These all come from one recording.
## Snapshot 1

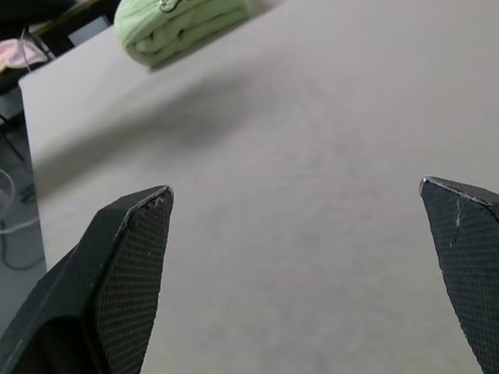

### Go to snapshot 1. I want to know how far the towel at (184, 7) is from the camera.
~427 millimetres

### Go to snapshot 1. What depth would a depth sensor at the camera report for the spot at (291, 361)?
~159 millimetres

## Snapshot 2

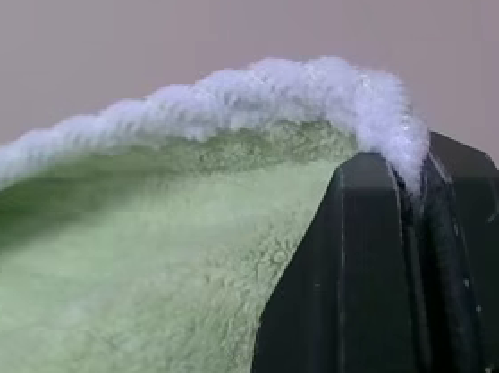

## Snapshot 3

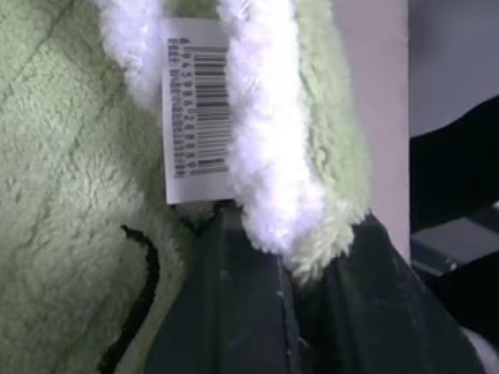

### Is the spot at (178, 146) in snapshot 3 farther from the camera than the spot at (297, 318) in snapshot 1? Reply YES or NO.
NO

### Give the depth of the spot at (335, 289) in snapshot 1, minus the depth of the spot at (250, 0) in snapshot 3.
97 millimetres

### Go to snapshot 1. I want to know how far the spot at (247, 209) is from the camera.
~226 millimetres

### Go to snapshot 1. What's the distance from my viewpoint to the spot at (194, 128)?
~314 millimetres

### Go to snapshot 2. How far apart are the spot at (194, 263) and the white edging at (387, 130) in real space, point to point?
~32 millimetres

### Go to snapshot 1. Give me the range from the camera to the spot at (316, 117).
~262 millimetres

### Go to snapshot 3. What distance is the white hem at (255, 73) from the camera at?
~73 millimetres

